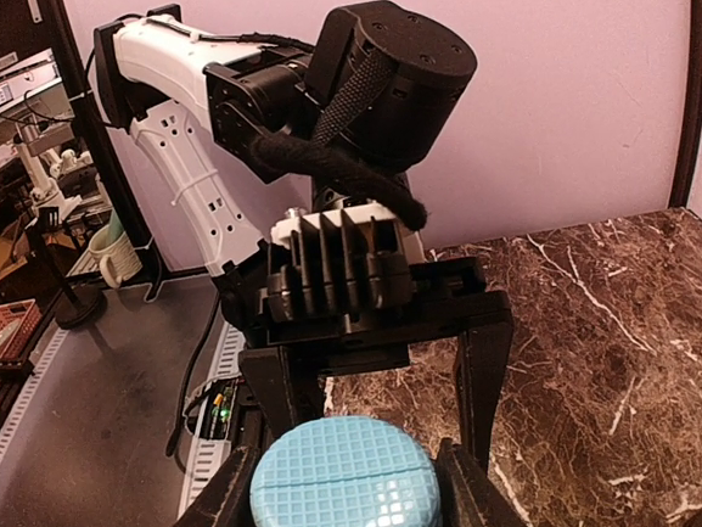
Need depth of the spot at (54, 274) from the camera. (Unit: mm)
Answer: ~627mm
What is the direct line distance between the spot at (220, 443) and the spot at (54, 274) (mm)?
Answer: ~479mm
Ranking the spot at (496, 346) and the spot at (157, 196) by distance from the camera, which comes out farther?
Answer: the spot at (157, 196)
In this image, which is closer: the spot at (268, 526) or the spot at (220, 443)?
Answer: the spot at (268, 526)
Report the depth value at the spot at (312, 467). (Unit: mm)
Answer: ~74mm
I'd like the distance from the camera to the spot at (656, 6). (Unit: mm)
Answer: ~455mm
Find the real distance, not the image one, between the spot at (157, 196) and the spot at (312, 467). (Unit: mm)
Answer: ~659mm
